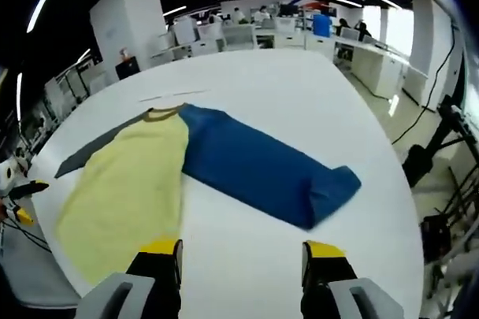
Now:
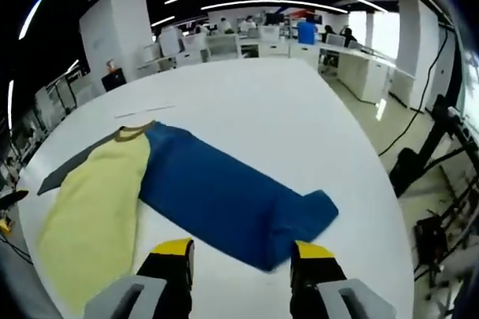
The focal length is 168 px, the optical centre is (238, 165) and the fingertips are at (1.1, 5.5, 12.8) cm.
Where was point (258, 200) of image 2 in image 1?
[295, 171]
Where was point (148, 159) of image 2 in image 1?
[188, 136]
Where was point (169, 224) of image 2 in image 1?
[216, 193]
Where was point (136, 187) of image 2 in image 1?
[180, 162]
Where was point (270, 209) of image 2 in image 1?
[305, 178]
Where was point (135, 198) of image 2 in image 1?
[179, 171]
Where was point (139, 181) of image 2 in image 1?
[183, 156]
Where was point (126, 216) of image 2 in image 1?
[169, 189]
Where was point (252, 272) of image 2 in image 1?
[294, 231]
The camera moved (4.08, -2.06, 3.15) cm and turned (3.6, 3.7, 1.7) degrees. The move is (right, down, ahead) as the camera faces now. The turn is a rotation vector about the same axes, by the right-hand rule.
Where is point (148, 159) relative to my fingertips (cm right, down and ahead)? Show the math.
Same point in image 1: (188, 136)
Lens distortion: too large to triangulate
Estimated depth: about 25.2 cm
Right of the camera: about -15.1 cm
Down from the camera: about -1.0 cm
Offset = (right, down, depth) - fingertips = (-15.1, -1.0, 25.2) - (1.1, 5.5, 12.8) = (-16.2, -6.5, 12.4) cm
If I closed now, would that point be between the fingertips? no
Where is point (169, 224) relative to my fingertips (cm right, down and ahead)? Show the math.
Same point in image 1: (216, 193)
Lens distortion: too large to triangulate
Estimated depth: about 18.2 cm
Right of the camera: about -8.3 cm
Down from the camera: about 7.2 cm
Offset = (right, down, depth) - fingertips = (-8.3, 7.2, 18.2) - (1.1, 5.5, 12.8) = (-9.4, 1.7, 5.4) cm
If I closed now, would that point be between the fingertips? no
